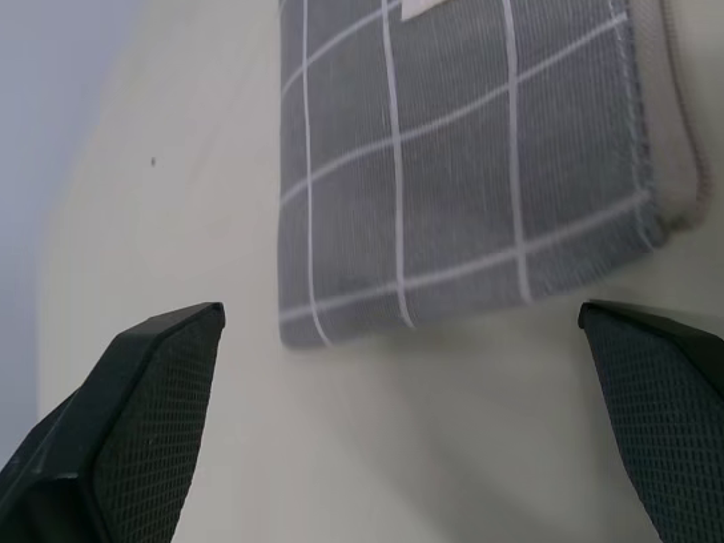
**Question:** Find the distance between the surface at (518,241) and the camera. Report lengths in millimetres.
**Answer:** 103

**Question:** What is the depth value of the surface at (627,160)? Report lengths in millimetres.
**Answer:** 87

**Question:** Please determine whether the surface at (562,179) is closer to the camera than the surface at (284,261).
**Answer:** Yep.

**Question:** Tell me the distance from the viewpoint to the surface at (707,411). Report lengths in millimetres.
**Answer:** 66

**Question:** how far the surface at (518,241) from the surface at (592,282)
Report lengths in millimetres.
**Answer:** 16

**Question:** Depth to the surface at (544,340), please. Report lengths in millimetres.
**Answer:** 100

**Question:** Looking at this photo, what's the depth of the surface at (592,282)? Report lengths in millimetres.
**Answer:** 93

